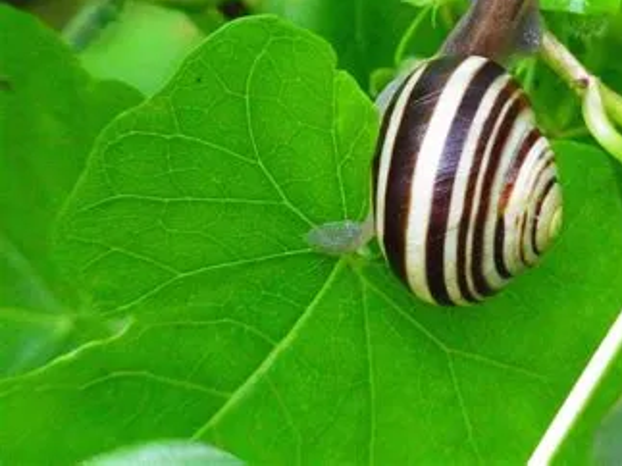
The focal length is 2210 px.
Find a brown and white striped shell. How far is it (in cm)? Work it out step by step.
Pixel: (463, 181)
Edge pixels: (459, 56), (465, 303)
Size in the image = √((465 - 459)² + (303 - 56)²) = 247 px
Physical size ≈ 1.9 cm
Distance from the camera = focal length · physical size / size in the image = 2210 · 1.9 / 247 = 17.0 cm
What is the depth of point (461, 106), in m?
0.176
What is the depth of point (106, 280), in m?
0.166
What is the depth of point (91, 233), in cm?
16.4
